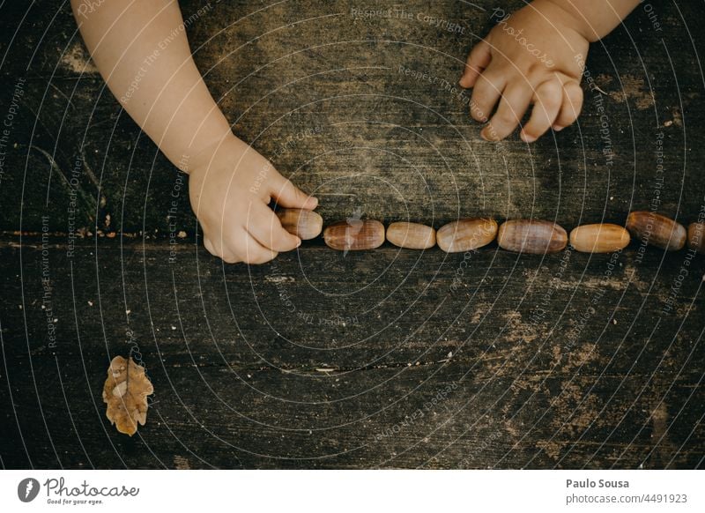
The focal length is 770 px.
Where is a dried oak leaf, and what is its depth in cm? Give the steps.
Pixel: (126, 395)
Endpoints: (123, 358), (130, 435)
Apparent size = sqrt((130 - 123)^2 + (435 - 358)^2) = 77 px
Physical size: about 3.8 cm
Distance from the camera = focal length * physical size / apparent size = 770 * 3.8 / 77 = 38.0 cm
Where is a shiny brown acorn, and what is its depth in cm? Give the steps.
Pixel: (531, 236)
Endpoints: (497, 234), (567, 239)
Apparent size = sqrt((567 - 497)^2 + (239 - 234)^2) = 70 px
Physical size: about 3.4 cm
Distance from the camera = focal length * physical size / apparent size = 770 * 3.4 / 70 = 37.4 cm
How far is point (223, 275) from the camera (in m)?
0.377
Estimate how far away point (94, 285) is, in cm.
37.8
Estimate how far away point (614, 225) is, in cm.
37.3
